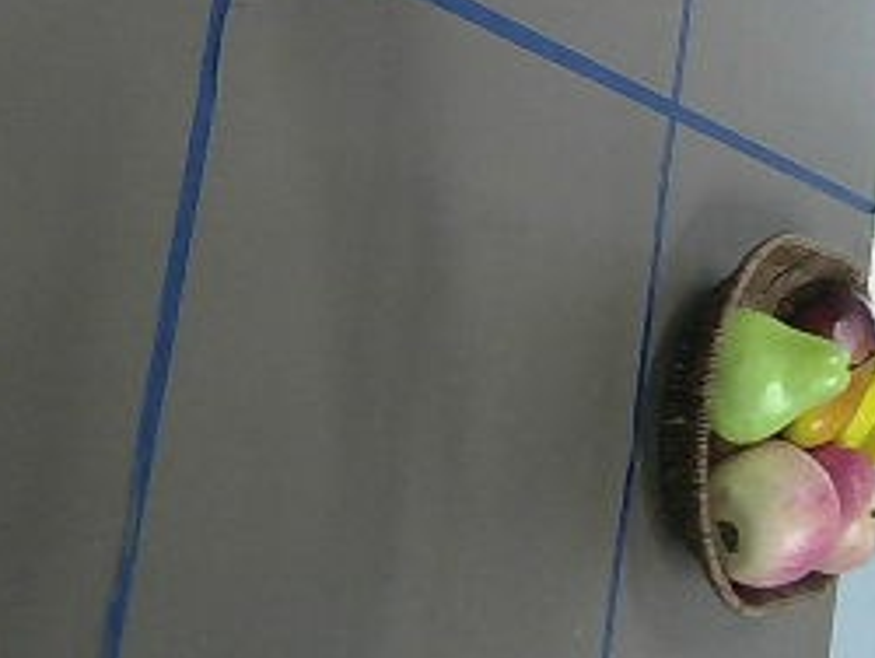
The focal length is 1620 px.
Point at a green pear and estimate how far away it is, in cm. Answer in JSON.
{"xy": [775, 369], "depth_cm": 91.9}
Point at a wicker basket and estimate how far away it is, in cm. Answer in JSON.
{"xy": [782, 267], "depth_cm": 102.3}
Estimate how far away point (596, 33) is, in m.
0.850
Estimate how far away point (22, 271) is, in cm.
51.8
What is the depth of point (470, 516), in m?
0.766
